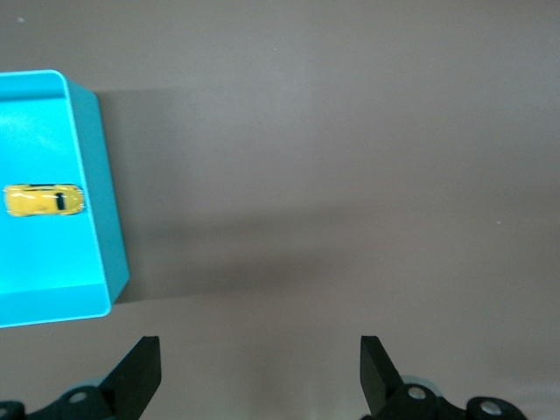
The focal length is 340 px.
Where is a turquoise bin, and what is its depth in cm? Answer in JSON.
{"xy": [63, 262], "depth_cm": 54.7}
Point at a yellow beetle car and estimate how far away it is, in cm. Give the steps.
Location: (26, 199)
Endpoints: (44, 185), (44, 214)
Size in the image = 214 - 185 = 29 px
Actual size ≈ 4.5 cm
Depth = focal length × actual size / size in the image = 340 × 4.5 / 29 = 52.8 cm
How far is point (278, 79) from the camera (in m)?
0.509
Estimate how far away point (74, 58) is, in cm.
48.2
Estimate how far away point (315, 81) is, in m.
0.514
